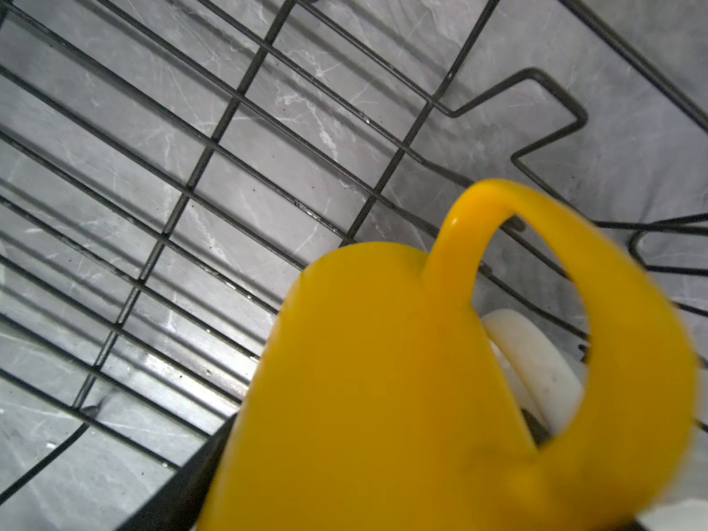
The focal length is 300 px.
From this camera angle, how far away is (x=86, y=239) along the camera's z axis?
17.5 cm

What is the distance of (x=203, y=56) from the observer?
6.28 inches

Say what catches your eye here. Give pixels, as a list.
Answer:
- yellow mug (392, 368)
- white mug (531, 363)

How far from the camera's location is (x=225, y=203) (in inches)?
6.71

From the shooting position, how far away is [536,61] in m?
0.155

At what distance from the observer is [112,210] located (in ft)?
0.566

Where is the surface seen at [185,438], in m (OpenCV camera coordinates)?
(-0.101, 0.098, 0.192)

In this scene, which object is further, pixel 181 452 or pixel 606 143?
pixel 181 452

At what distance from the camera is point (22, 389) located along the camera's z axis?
0.188 m

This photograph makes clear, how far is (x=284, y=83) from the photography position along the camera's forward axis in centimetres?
16.0

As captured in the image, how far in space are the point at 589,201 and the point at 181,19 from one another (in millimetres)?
243

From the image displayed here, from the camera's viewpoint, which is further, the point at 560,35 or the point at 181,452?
the point at 181,452

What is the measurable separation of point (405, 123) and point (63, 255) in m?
0.199

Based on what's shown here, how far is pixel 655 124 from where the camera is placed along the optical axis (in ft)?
0.520

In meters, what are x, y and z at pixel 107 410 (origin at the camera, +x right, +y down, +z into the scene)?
(-0.144, 0.079, 0.190)

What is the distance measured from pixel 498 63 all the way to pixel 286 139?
12.3 centimetres

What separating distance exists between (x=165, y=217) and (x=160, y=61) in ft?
0.247

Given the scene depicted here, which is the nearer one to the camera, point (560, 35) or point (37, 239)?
point (560, 35)
